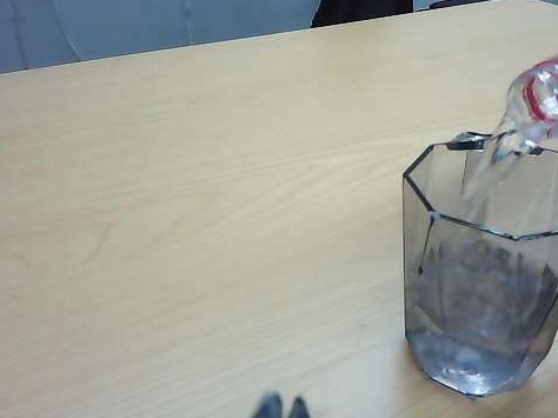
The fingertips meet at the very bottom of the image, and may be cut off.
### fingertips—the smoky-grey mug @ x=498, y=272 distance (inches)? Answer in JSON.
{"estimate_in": 5.5}

